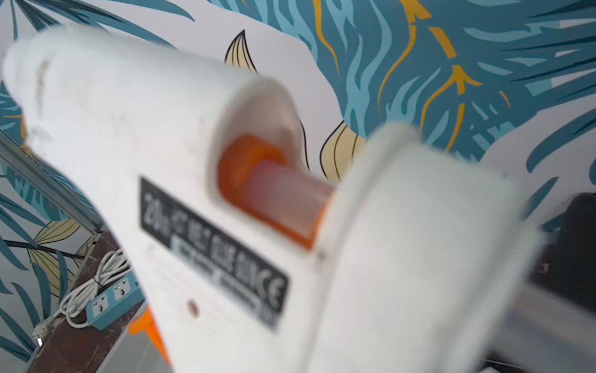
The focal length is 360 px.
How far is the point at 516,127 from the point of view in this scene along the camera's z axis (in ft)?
1.467

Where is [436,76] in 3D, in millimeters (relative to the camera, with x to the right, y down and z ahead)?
(147, -109, 421)

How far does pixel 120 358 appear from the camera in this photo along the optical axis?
503mm

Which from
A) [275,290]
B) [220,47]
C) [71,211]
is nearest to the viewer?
[275,290]

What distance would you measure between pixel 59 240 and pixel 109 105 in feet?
3.004

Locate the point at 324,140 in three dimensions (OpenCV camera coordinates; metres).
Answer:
(0.034, -0.058, 0.518)

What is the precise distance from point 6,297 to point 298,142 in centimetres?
88.2

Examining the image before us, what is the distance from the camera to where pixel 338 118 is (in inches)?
19.19

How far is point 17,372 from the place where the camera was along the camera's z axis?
0.674 metres

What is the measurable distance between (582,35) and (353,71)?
0.674 ft

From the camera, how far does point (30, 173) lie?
71.2 cm

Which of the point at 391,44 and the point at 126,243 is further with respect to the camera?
the point at 391,44

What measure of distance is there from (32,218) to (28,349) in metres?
0.266

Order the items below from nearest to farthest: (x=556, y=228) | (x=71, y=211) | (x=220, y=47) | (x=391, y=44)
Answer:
(x=391, y=44), (x=220, y=47), (x=556, y=228), (x=71, y=211)

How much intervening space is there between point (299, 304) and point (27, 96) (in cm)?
6.4

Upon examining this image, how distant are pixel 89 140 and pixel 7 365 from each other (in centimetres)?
89.6

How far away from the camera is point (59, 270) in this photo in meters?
0.780

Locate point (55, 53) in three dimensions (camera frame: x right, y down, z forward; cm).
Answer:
(-4.5, -2.3, 6.4)

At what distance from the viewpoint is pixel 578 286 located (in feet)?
1.376

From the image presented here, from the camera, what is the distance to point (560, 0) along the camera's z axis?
351 mm

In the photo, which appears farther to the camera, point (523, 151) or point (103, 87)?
point (523, 151)

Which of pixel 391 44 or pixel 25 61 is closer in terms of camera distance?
pixel 25 61

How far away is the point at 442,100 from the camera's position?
0.440m
